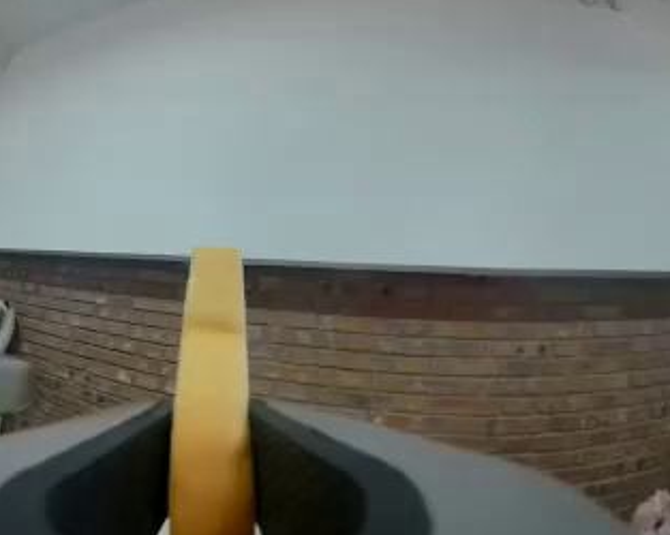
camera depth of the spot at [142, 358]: 1.002 m
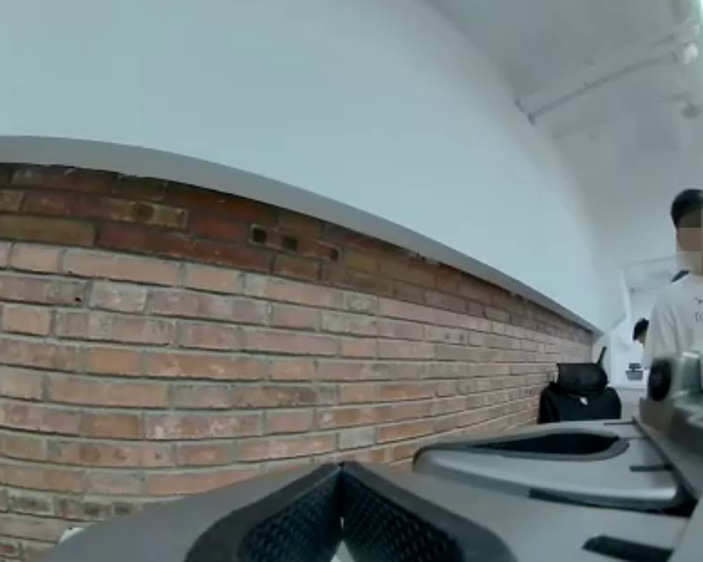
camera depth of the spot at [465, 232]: 0.789 m
